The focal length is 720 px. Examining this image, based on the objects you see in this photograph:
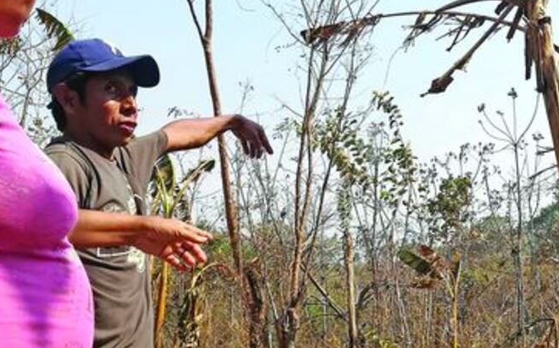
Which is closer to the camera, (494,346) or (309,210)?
(309,210)

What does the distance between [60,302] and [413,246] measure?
9464 mm

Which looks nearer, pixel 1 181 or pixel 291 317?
pixel 1 181

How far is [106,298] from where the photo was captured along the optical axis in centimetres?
237

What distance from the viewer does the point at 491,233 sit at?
12.4 metres

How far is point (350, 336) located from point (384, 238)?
1976 mm

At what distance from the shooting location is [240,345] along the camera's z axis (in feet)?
30.7

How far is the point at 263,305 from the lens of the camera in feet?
22.8

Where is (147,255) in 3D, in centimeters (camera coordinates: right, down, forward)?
(-44, 27, 250)

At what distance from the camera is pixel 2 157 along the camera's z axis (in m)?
1.14

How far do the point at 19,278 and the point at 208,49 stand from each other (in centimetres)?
589

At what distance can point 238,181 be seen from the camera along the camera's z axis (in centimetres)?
823

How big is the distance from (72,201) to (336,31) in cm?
318

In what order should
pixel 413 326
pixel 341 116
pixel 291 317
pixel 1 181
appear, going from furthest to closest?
pixel 413 326
pixel 341 116
pixel 291 317
pixel 1 181

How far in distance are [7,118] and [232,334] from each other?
9.31m

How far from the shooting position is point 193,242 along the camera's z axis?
2012 mm

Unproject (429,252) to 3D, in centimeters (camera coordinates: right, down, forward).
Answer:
(187, 98, 882)

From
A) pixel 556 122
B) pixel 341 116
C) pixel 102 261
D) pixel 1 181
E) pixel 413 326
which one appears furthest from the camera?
pixel 413 326

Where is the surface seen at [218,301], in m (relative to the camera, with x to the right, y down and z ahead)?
(-0.83, 1.78, 10.24)

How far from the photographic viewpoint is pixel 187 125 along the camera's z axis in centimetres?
318

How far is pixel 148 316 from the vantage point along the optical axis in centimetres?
257

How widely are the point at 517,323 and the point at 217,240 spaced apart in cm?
450

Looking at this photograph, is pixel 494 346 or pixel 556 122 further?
pixel 494 346
